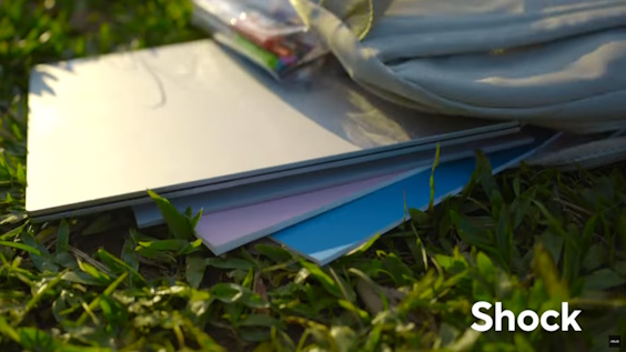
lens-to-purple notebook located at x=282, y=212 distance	61.8 cm
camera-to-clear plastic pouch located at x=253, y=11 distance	74.5 cm
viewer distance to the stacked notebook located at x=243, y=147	64.6 cm
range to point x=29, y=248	59.7 cm
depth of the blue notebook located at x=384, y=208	62.2 cm
